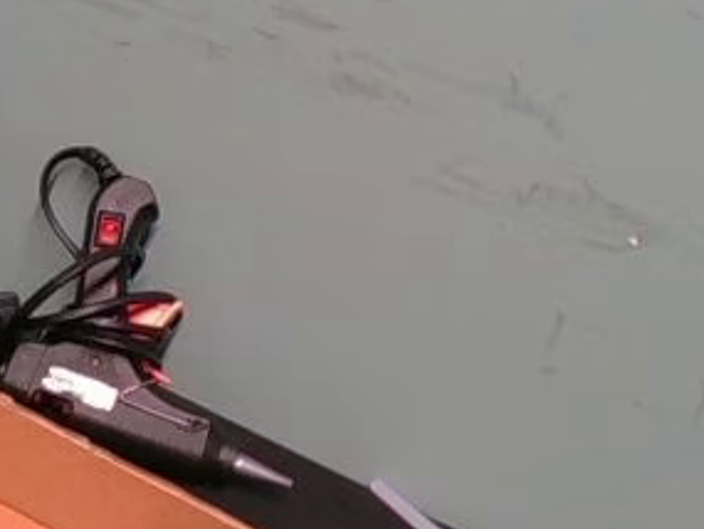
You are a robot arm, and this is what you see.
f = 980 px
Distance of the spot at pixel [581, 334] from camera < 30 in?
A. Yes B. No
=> A.
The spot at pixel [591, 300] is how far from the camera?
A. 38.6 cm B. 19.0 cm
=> A.
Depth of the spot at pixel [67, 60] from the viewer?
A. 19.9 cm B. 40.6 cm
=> B.
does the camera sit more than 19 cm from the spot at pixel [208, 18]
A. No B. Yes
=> B.
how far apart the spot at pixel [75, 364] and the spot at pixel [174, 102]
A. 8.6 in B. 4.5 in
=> B.
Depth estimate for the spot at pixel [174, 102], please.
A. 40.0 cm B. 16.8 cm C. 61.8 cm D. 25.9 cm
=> A.
